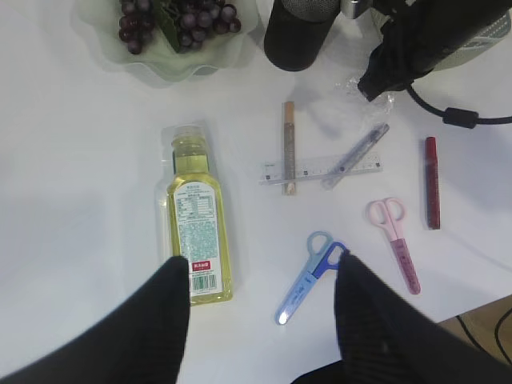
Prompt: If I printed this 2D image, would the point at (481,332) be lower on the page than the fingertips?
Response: Yes.

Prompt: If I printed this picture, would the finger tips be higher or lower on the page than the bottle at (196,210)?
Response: The finger tips are lower in the picture.

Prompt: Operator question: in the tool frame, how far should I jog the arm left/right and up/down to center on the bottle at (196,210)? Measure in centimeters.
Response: Shift 6.8 centimetres to the left and 10.7 centimetres down.

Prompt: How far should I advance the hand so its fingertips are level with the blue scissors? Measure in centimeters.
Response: Approx. 30.6 centimetres.

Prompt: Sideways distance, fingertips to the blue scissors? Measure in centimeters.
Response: 7.1 centimetres to the right, roughly.

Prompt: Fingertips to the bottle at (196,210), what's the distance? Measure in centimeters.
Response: Roughly 30.2 centimetres.

